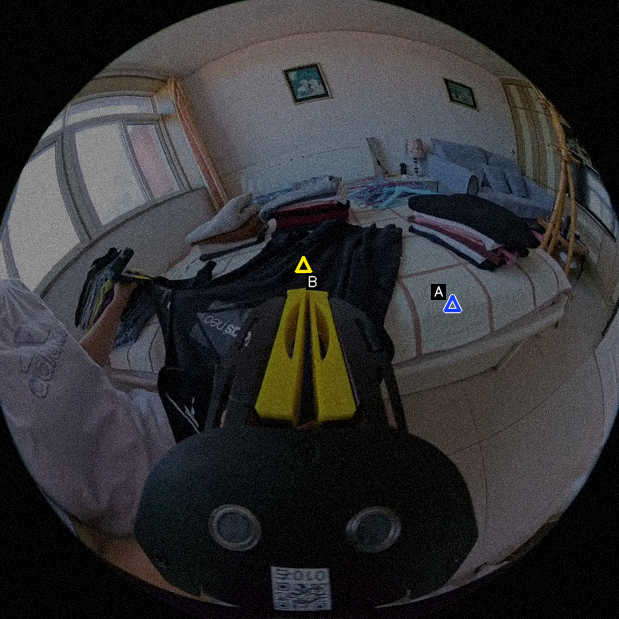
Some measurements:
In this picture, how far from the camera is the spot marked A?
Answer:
around 273mm
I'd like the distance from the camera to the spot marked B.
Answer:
around 442mm
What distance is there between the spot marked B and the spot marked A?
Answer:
around 343mm
